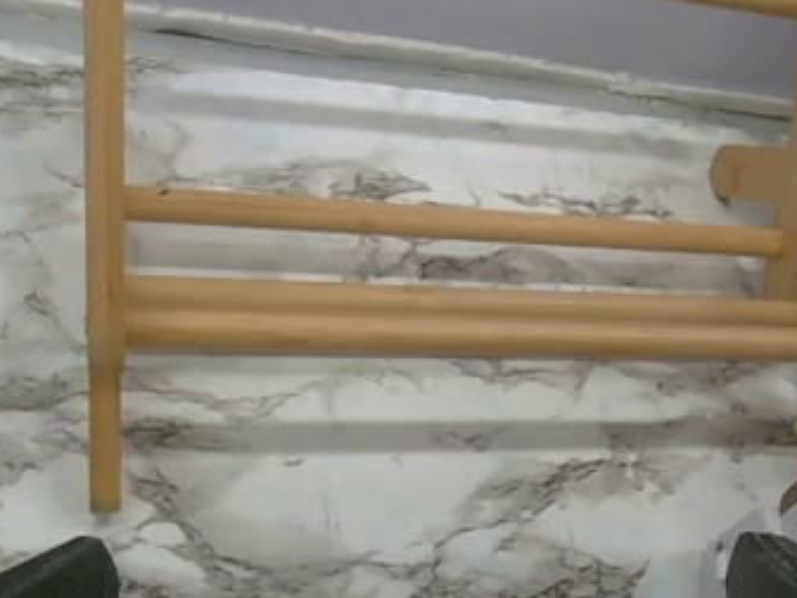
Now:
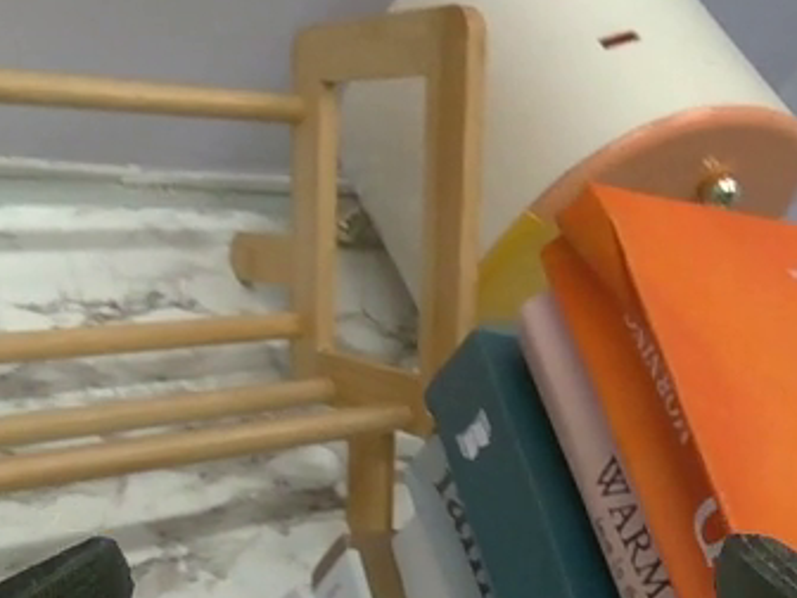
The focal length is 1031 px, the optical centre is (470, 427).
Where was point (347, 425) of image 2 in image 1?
out of view
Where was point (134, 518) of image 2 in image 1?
[588, 416]
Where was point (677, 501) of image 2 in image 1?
out of view
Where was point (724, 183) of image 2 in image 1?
out of view
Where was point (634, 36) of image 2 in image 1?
out of view
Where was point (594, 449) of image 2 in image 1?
out of view
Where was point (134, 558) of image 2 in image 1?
[583, 456]
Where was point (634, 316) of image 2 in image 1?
out of view
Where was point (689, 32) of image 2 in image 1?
out of view
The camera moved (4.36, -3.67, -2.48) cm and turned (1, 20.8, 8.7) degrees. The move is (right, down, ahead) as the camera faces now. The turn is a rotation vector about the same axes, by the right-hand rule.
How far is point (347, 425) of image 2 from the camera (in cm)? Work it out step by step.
In image 1: out of view, so can't triangulate
Depth by eye ≈ 48.9 cm
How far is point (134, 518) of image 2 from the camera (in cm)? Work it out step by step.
In image 1: (588, 416)
Lens distortion: small
With the camera's turn undone = (588, 416) rotated by (-1, -20.8, -8.7) degrees = (208, 445)
Disparity in x = 208 - 134 = 74 px
Pixels from centre = 208 - 470 = -262 px
Depth = (focal length * move right - pixels from centre * move ahead) / disparity = (1031 * 4.36 - (-262) * (-2.48)) / 74 = (4495.16 - 649.76) / 74 = 3845.4 / 74 = 52.0 cm
